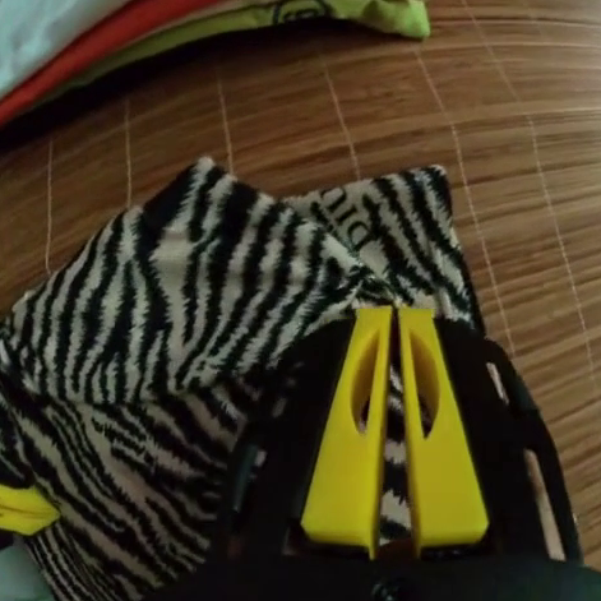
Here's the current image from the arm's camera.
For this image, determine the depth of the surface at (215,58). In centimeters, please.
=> about 23.8 centimeters
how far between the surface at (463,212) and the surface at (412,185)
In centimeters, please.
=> about 4.8 centimeters
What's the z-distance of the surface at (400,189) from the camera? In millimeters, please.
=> about 185 millimeters
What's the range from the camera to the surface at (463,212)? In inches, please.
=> about 8.1 inches
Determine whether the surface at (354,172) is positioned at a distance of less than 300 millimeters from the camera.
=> yes
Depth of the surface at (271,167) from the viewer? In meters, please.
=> about 0.224 meters
